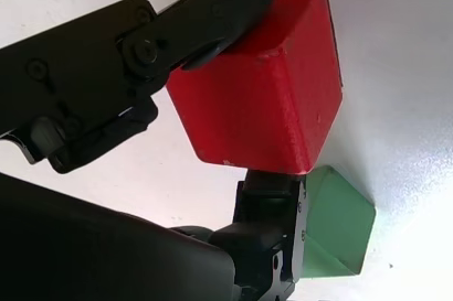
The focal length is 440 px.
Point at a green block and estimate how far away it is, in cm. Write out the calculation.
Position in the image: (338, 222)
Endpoints: (338, 276), (341, 176)
Span in pixels = sqrt((341 - 338)^2 + (276 - 176)^2) = 100 px
Real span ≈ 5.8 cm
Depth = focal length * real span / span in pixels = 440 * 5.8 / 100 = 25.5 cm
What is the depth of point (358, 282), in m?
0.348
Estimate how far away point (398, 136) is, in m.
0.216
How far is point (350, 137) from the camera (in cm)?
23.1
